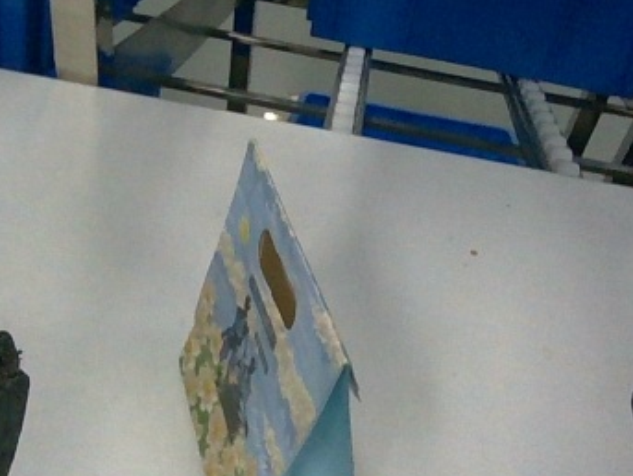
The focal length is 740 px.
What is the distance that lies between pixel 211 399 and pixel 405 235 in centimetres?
20.5

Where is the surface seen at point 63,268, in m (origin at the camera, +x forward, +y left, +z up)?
(0.452, 0.157, -0.019)

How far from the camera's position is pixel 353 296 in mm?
470

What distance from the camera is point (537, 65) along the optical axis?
0.984 meters

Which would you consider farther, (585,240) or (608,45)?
(608,45)

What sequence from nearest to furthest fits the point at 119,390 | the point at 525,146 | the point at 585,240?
the point at 119,390, the point at 585,240, the point at 525,146

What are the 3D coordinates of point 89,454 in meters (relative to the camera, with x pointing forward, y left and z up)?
(0.367, 0.113, -0.108)

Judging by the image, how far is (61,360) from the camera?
0.404m

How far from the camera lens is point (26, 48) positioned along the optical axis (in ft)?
2.193

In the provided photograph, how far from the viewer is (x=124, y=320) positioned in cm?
43.1

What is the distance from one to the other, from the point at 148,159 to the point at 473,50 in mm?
582

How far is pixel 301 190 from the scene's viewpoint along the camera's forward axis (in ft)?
1.769

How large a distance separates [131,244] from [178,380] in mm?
111

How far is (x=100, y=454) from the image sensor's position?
0.368 m

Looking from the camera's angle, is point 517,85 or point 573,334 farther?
point 517,85

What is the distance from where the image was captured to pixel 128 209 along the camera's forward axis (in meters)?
0.501

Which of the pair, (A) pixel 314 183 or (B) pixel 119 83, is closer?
(A) pixel 314 183

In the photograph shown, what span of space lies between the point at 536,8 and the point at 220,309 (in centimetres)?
74.4

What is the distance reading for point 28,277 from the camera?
1.452ft

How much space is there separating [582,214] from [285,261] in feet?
1.142

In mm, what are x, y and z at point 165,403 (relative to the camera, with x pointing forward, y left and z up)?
(394, 81, -88)

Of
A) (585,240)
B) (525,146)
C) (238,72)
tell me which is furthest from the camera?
(238,72)

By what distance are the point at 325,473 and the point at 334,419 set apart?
37 millimetres
